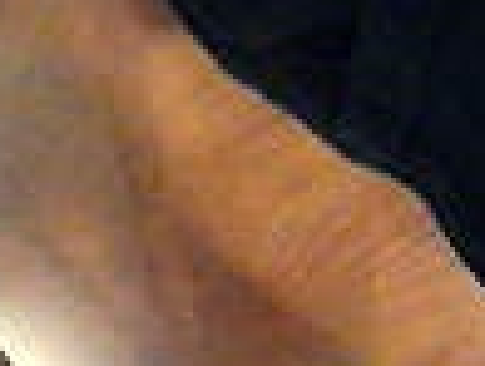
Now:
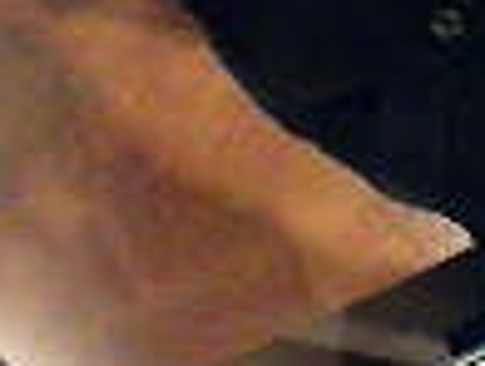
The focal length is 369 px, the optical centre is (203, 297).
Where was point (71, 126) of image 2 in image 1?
[118, 214]
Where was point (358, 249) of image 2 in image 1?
out of view
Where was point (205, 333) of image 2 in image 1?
out of view
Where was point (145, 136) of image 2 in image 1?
[193, 242]
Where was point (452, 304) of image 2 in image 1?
out of view
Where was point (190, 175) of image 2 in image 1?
[236, 290]
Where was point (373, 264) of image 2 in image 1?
out of view
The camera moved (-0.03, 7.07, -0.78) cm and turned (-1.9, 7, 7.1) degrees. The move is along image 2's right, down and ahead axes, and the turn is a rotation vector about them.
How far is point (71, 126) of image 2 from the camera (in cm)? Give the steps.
In image 1: (118, 214)
Lens distortion: too large to triangulate
Depth by eye ≈ 25.4 cm
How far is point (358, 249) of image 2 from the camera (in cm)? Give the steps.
In image 1: out of view, so can't triangulate
Depth by eye ≈ 23.7 cm
